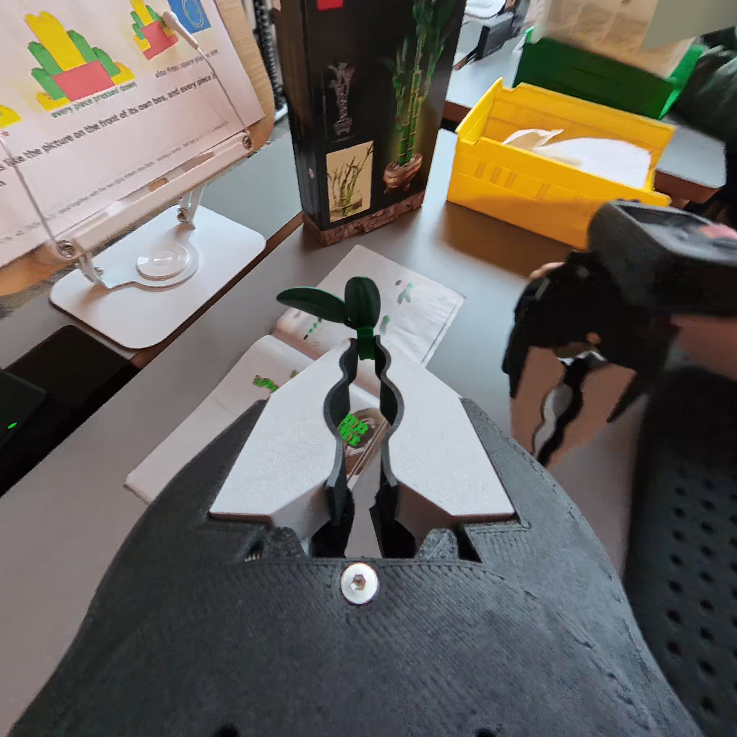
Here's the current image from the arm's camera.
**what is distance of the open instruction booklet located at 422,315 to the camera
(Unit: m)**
roughly 0.397 m

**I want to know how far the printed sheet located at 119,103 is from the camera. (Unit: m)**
roughly 0.237 m

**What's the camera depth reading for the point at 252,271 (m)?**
roughly 0.414 m

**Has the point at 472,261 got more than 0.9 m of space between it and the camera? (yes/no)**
no

